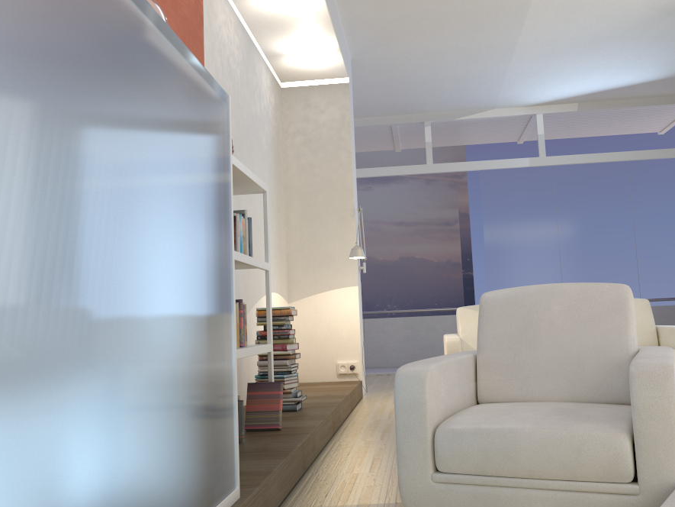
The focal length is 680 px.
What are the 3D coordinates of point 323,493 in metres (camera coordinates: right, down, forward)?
(-0.06, 1.04, 2.96)

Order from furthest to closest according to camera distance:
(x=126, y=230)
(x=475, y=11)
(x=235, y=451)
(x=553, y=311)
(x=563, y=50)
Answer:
(x=563, y=50)
(x=475, y=11)
(x=553, y=311)
(x=235, y=451)
(x=126, y=230)

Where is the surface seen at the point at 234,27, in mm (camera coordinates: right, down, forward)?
(-798, -1754, 5243)

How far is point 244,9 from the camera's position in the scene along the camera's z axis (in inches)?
211

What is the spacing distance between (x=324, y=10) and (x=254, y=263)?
275 centimetres

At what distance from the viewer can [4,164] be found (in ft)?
3.55

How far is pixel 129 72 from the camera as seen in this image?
1.58 metres

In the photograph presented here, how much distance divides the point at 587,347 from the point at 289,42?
169 inches

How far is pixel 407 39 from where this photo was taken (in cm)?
688

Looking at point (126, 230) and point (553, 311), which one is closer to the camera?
point (126, 230)

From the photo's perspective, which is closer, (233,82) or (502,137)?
(233,82)

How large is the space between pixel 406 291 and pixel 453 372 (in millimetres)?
12620

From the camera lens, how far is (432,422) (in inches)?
92.4

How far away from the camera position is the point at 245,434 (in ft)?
12.0

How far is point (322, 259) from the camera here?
6.79 metres

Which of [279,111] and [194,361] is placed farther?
[279,111]

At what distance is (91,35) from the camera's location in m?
1.40

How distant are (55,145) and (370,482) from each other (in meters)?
2.35

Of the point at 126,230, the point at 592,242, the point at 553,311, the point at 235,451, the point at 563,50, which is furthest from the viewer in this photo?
the point at 592,242

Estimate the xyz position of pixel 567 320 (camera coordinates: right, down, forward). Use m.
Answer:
(0.93, 0.27, 2.73)

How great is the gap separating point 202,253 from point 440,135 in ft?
28.3

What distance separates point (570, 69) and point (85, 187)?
7580 millimetres

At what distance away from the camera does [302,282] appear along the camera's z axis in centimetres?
680
